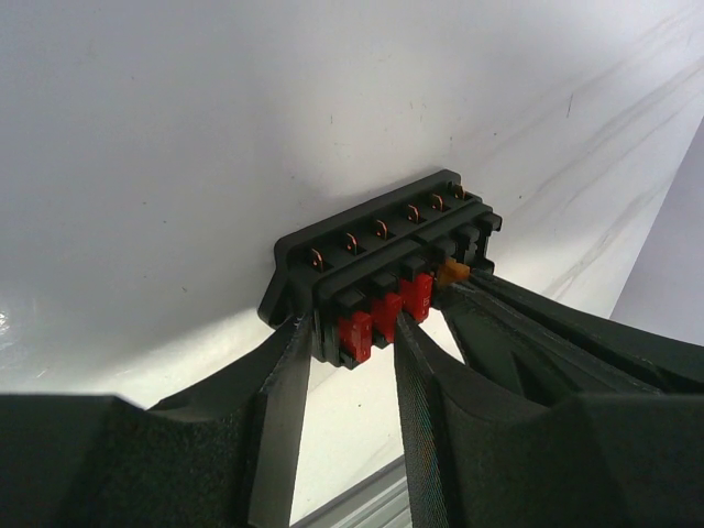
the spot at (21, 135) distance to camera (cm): 8.9
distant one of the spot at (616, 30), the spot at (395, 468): spot at (395, 468)
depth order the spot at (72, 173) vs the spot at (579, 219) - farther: spot at (579, 219)
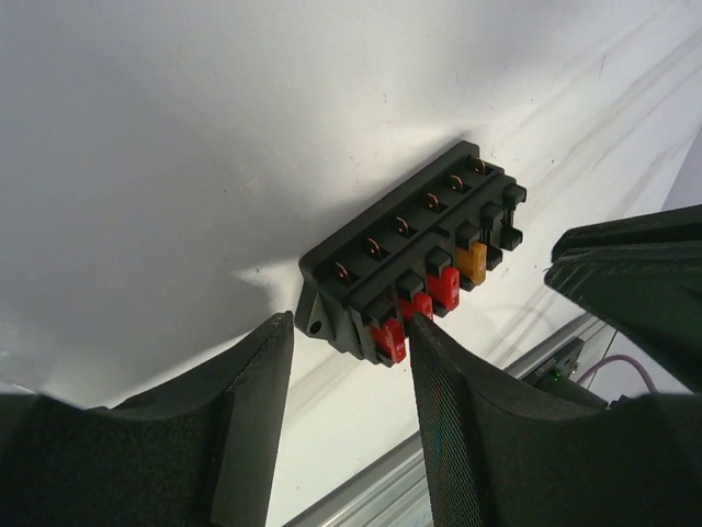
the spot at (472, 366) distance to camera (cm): 9.5
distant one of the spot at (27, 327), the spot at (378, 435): spot at (378, 435)
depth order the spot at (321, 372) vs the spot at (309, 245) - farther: spot at (321, 372)
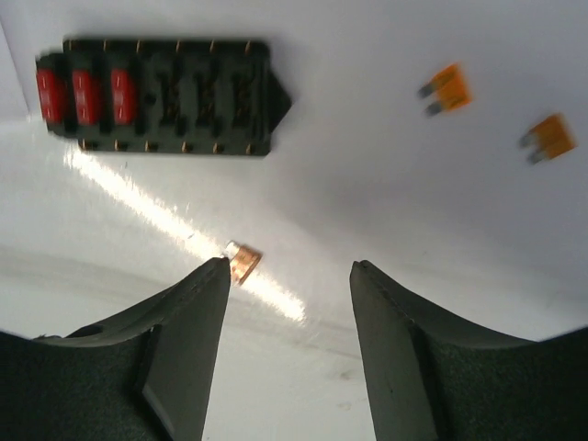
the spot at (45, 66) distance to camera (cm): 14.2
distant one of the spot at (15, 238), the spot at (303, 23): spot at (15, 238)
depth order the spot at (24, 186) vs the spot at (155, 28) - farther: spot at (24, 186)
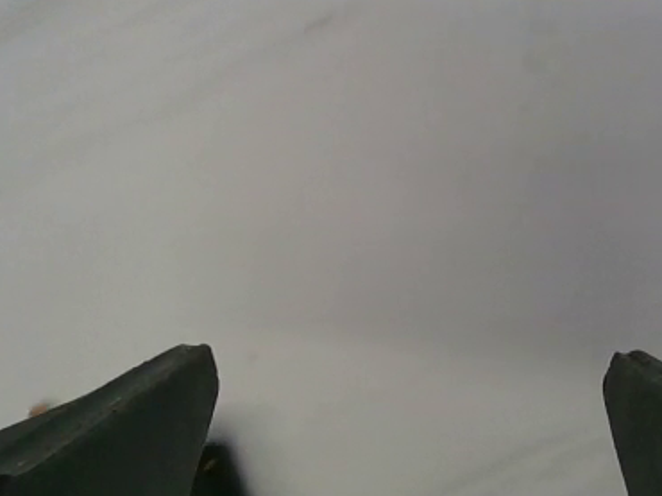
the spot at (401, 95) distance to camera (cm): 27.7
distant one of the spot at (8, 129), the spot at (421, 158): spot at (8, 129)
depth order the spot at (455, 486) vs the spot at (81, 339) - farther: spot at (81, 339)
